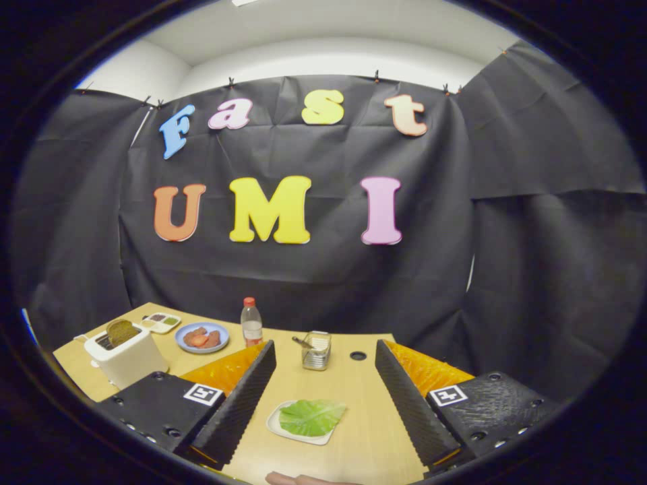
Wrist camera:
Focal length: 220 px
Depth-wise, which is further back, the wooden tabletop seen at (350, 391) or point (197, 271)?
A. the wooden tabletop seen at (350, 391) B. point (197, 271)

B

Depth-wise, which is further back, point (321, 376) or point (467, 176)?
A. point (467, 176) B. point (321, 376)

A

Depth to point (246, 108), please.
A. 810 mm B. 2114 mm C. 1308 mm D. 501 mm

A

